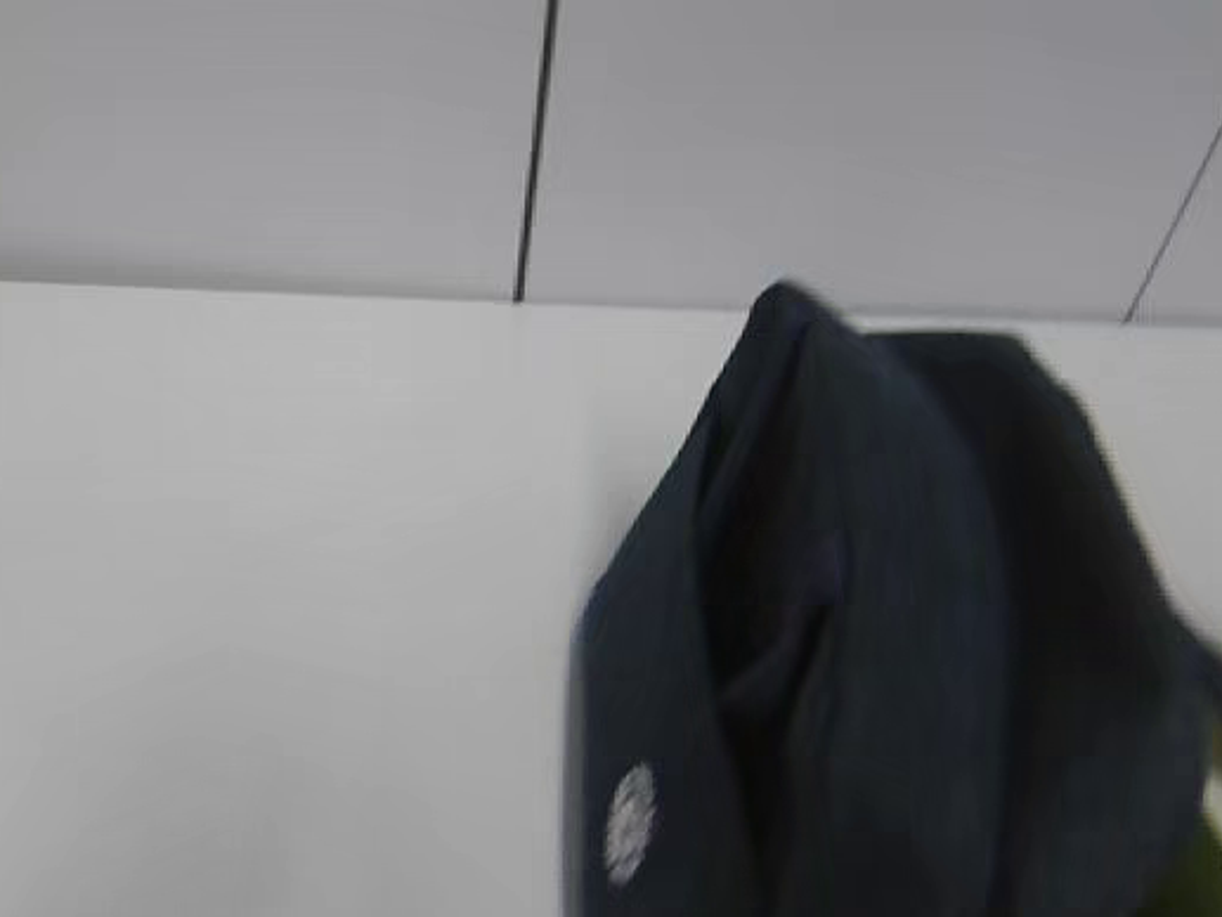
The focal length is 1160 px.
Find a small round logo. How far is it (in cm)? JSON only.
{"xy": [634, 804], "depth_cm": 40.0}
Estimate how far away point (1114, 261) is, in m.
0.73
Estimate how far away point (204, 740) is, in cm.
47.0
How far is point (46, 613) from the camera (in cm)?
51.0
